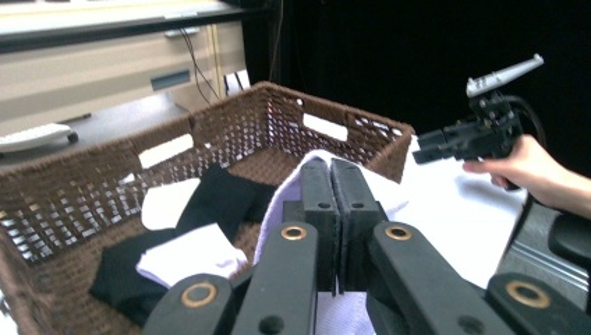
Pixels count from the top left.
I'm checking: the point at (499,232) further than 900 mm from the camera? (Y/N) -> N
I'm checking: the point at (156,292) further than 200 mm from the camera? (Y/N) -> Y
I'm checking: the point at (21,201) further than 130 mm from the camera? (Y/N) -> Y
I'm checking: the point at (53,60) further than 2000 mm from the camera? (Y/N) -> N
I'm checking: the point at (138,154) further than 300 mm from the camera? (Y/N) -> Y
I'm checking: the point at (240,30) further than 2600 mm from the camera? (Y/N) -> N
